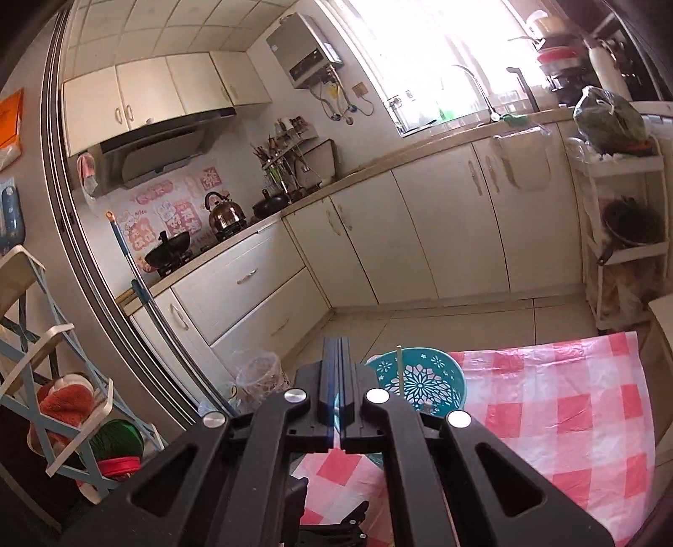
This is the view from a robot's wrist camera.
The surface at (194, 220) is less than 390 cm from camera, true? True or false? True
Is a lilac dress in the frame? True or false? False
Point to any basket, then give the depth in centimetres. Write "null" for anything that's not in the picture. (437, 381), 25.0 cm
